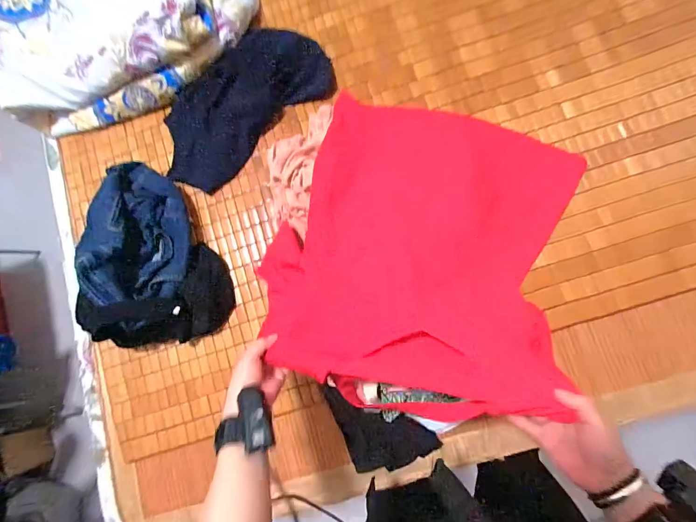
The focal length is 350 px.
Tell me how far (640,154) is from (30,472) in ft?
6.059

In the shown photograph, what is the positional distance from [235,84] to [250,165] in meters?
0.156

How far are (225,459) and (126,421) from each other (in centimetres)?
39.3

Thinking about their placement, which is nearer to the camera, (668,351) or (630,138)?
(668,351)

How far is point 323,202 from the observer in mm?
596

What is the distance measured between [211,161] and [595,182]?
0.724m

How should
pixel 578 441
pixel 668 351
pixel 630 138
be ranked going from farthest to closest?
pixel 630 138
pixel 668 351
pixel 578 441

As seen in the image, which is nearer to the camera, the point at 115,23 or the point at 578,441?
the point at 578,441

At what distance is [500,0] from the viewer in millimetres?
683

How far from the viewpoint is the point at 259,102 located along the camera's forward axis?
69.0cm

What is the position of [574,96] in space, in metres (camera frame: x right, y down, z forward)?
(0.423, -0.306, 0.651)

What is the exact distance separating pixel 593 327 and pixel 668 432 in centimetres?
99.3

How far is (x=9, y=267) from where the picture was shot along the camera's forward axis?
1405 millimetres

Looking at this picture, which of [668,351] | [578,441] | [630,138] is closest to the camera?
[578,441]

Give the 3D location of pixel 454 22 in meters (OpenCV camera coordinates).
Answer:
(0.208, -0.466, 0.683)

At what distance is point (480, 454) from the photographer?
591 mm

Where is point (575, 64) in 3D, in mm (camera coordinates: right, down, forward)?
(427, -370, 657)

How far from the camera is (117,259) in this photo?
59.8 centimetres

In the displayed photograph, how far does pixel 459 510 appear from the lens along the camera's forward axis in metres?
0.602

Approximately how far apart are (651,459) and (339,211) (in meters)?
1.390

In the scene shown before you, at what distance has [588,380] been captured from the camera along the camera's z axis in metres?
0.578

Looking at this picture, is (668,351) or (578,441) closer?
(578,441)

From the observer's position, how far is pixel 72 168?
746mm
